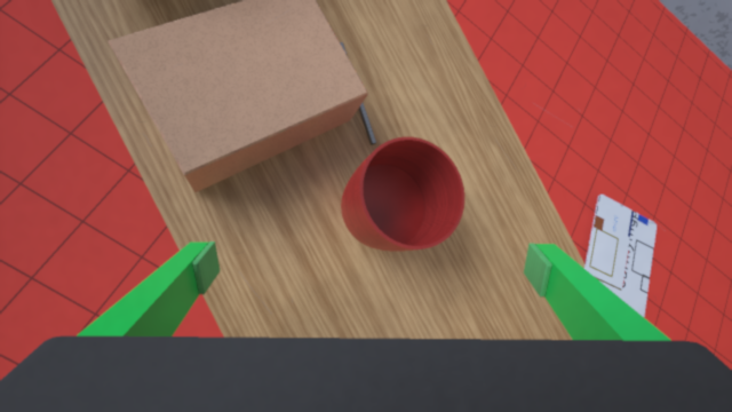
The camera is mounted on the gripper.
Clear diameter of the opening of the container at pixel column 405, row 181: 48 mm
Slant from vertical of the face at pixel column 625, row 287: 90°
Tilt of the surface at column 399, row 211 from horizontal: 0°
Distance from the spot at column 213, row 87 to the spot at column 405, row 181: 104 mm
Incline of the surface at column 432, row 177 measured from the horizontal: 88°
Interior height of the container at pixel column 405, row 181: 36 mm
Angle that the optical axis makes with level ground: 70°
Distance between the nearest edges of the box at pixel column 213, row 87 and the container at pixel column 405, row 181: 25 mm
